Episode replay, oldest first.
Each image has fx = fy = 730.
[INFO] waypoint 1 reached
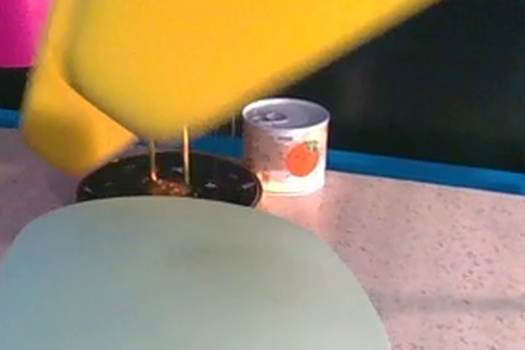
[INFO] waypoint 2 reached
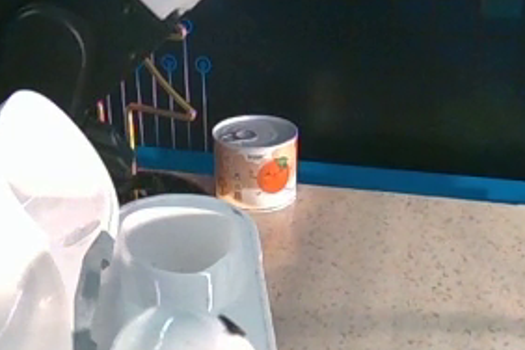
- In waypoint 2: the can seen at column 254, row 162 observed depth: 612 mm
